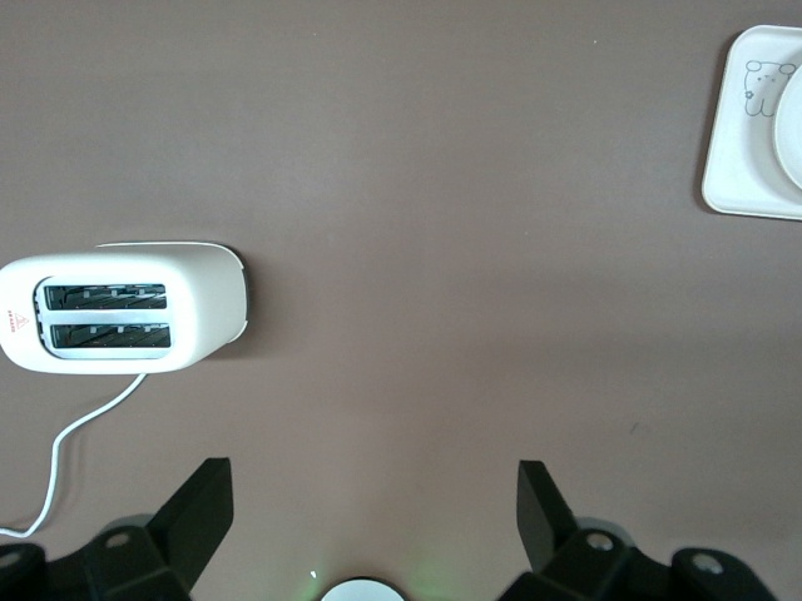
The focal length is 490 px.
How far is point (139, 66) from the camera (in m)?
0.607
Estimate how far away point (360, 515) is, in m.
0.718
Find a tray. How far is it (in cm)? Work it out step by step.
Location: (738, 138)
Edge pixels: (751, 28), (751, 214)
Size in the image = 214 - 28 = 186 px
Actual size ≈ 22.3 cm
Distance = focal length · actual size / size in the image = 490 · 22.3 / 186 = 58.7 cm
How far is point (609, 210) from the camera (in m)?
0.629
